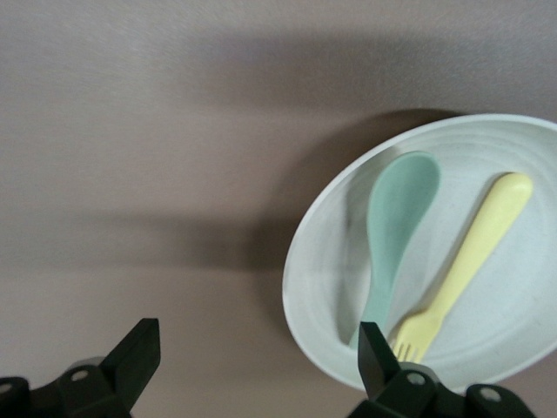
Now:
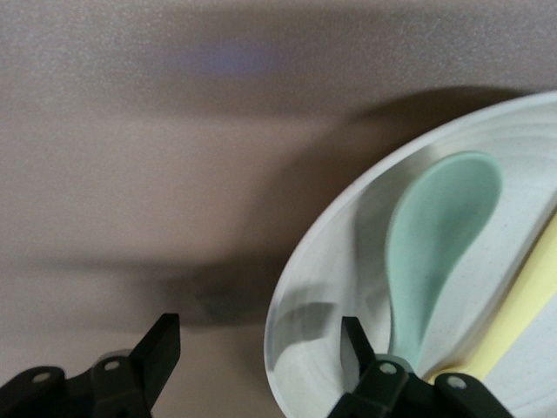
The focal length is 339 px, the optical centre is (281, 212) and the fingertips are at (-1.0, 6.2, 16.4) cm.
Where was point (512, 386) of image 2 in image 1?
[466, 332]
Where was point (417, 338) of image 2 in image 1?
[389, 283]
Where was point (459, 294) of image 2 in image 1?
[422, 255]
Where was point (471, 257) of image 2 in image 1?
[428, 227]
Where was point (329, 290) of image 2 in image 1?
[328, 249]
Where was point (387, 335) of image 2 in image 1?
[368, 280]
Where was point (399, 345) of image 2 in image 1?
[377, 286]
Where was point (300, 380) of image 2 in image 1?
[303, 307]
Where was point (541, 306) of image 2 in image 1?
[480, 265]
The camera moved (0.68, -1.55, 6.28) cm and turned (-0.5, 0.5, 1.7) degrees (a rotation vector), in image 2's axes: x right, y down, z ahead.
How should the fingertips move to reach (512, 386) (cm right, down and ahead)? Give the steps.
In image 1: (466, 332)
Lens distortion: small
Corrected for the turn = (466, 332) rotated by (0.5, -0.5, -1.7) degrees = (465, 323)
Shift in y = 323 - 386 = -63 px
Pixels from centre = 323 - 212 = 111 px
Depth = (focal length * move down - pixels from centre * move ahead) / shift = (339 * (-1.55) - 111 * 6.28) / (-63) = (-525.45 - 697.08) / (-63) = -1222.53 / (-63) = 19.4 cm
Right of the camera ≈ 13.4 cm
Down from the camera ≈ 10.1 cm
Offset = (right, down, depth) - fingertips = (13.4, 10.1, 19.4) - (-1.0, 6.2, 16.4) = (14.4, 3.9, 3.0) cm
Between the fingers? no
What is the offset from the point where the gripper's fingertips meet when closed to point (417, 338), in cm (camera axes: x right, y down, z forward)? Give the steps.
In image 1: (389, 283)
Lens distortion: small
Corrected for the turn = (389, 283) rotated by (0.5, -0.5, -1.7) degrees = (388, 277)
Shift in y = 277 - 338 = -61 px
Pixels from centre = 277 - 212 = 65 px
Depth = (focal length * move down - pixels from centre * move ahead) / shift = (339 * (-1.55) - 65 * 6.28) / (-61) = (-525.45 - 408.2) / (-61) = -933.65 / (-61) = 15.3 cm
Right of the camera = (x - centre x) * depth / focal length = (417 - 281) * 15.3 / 339 = 6.1 cm
Down from the camera = (y - centre y) * depth / focal length = (338 - 212) * 15.3 / 339 = 5.7 cm
Offset = (right, down, depth) - fingertips = (6.1, 5.7, 15.3) - (-1.0, 6.2, 16.4) = (7.1, -0.5, -1.1) cm
Between the fingers? no
